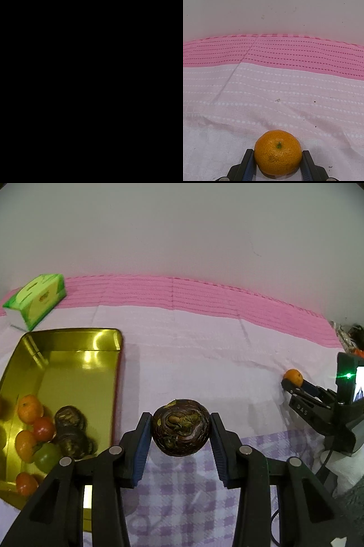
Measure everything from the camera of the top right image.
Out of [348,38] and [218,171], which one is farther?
[348,38]

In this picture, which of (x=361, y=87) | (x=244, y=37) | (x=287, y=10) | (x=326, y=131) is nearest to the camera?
(x=326, y=131)

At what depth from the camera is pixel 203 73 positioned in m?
0.223

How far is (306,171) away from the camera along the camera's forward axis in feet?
0.276

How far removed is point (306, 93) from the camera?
0.601 ft

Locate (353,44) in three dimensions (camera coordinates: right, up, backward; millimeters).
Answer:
(205, 129, -323)

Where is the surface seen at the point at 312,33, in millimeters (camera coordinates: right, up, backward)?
(93, 143, -331)

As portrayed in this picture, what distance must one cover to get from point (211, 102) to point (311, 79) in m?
0.142

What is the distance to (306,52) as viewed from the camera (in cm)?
27.2

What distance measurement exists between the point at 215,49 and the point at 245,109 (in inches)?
7.97

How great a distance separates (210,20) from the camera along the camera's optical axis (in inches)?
12.90

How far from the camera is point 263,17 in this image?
320mm

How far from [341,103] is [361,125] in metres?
0.040

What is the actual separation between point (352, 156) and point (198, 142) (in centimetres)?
15.6

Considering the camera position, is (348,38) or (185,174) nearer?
(185,174)

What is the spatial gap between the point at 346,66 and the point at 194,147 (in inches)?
10.57

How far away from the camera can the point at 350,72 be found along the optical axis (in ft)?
0.760

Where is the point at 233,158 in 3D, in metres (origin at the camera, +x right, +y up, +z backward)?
(-0.036, -0.059, -0.114)

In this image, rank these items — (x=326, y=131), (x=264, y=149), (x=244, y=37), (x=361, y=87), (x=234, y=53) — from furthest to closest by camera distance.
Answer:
1. (x=244, y=37)
2. (x=234, y=53)
3. (x=361, y=87)
4. (x=326, y=131)
5. (x=264, y=149)

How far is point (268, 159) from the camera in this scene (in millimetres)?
92

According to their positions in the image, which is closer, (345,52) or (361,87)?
(361,87)

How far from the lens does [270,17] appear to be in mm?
319

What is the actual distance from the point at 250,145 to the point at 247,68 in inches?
5.25
